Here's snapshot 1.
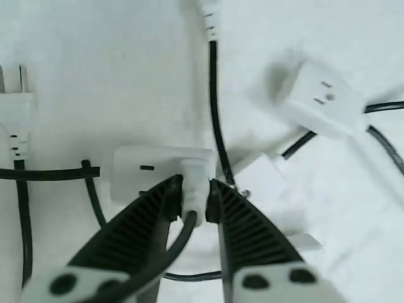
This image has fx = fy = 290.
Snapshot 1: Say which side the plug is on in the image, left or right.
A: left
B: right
B
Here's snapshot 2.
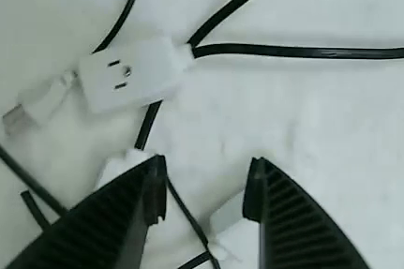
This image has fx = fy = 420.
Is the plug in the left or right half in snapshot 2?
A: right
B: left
B
